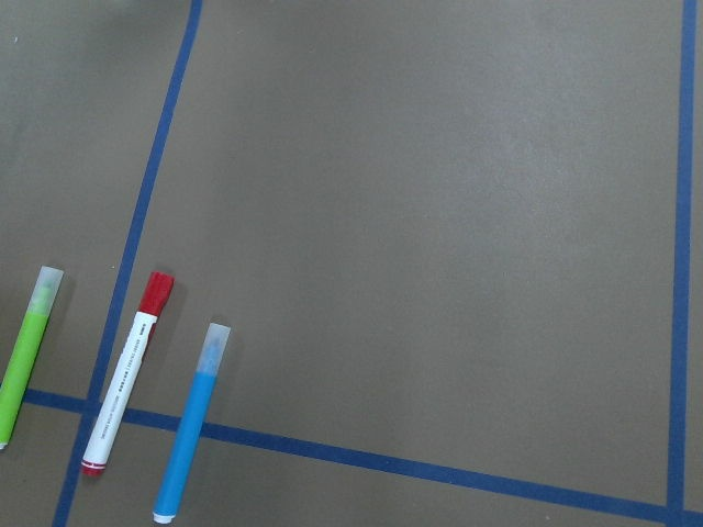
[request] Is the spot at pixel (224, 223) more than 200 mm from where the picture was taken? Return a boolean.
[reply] True
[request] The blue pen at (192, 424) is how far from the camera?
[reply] 344 mm
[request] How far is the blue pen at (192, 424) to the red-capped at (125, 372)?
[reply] 61 mm
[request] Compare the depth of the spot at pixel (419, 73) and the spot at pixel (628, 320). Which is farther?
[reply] The spot at pixel (419, 73)
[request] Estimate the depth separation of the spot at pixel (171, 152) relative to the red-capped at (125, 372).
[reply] 54 mm
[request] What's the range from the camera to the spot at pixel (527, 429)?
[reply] 334 mm
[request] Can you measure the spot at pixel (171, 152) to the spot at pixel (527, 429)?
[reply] 337 mm
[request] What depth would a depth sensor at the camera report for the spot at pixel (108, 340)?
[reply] 376 mm
